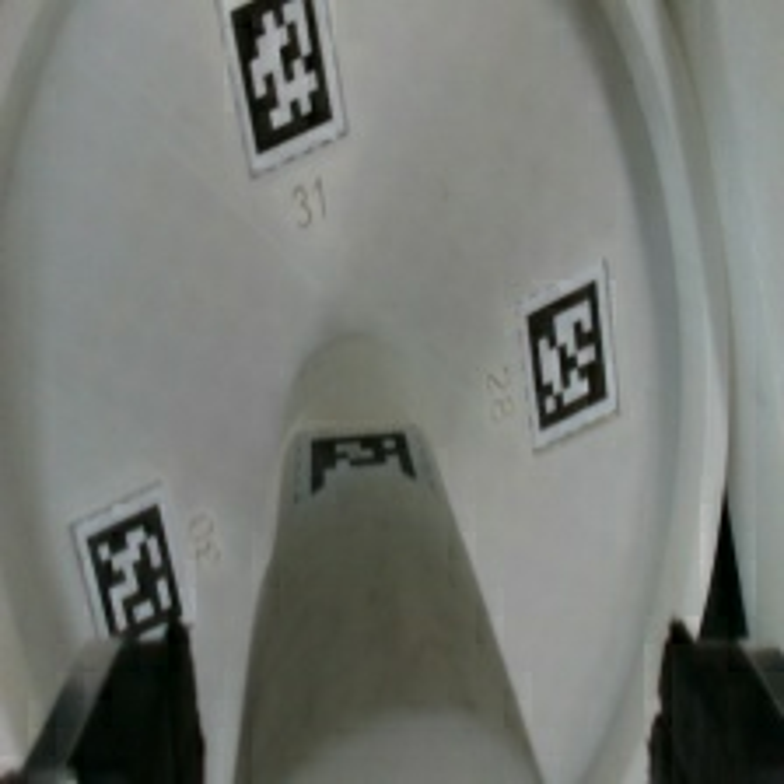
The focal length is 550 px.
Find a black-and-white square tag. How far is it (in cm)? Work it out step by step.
Location: (281, 54)
Endpoints: (237, 87), (337, 71)
Apparent size = √((337 - 237)² + (87 - 71)²) = 101 px
Physical size ≈ 2.5 cm
Distance = focal length · physical size / apparent size = 550 · 2.5 / 101 = 13.6 cm
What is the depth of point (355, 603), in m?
0.072
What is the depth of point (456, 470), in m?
0.158
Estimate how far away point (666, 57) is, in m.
0.136
